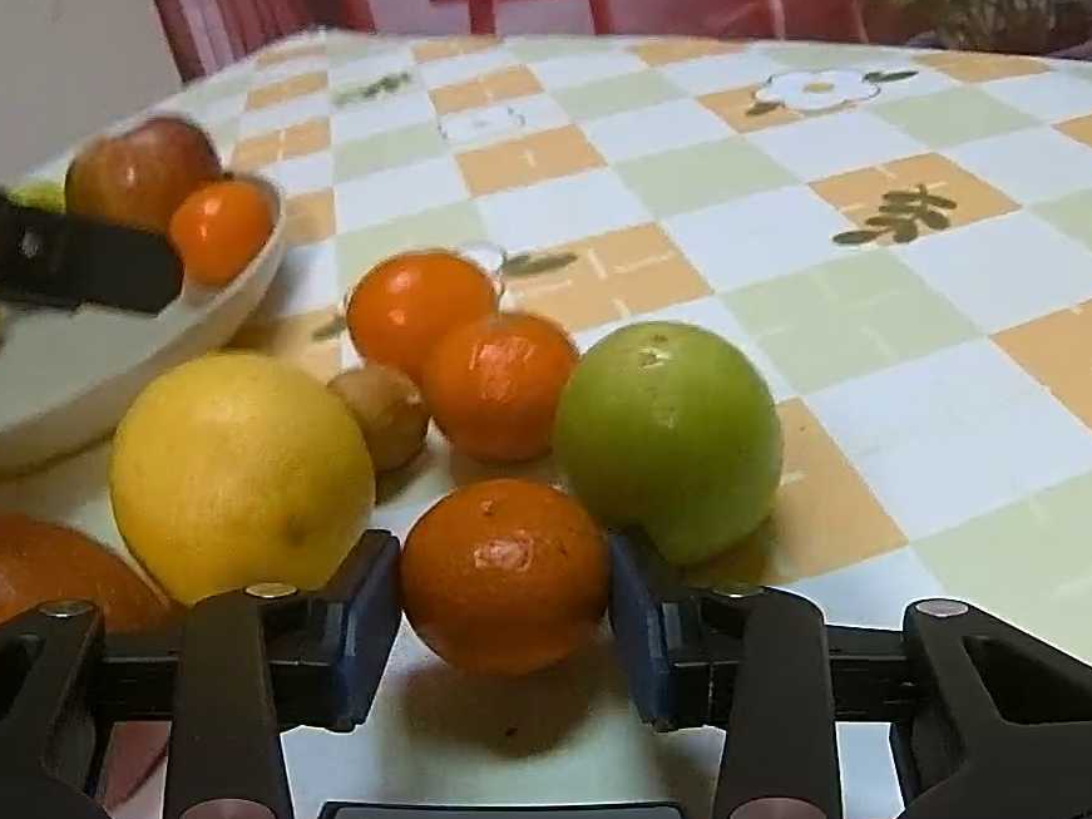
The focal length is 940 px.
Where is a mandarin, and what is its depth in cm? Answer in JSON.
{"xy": [505, 576], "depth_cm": 12.9}
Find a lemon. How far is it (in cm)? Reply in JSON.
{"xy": [242, 475], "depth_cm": 17.1}
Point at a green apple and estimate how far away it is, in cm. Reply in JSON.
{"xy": [668, 444], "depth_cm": 16.3}
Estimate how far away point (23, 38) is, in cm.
114.9
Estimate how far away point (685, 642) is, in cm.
9.9
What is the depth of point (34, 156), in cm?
123.9
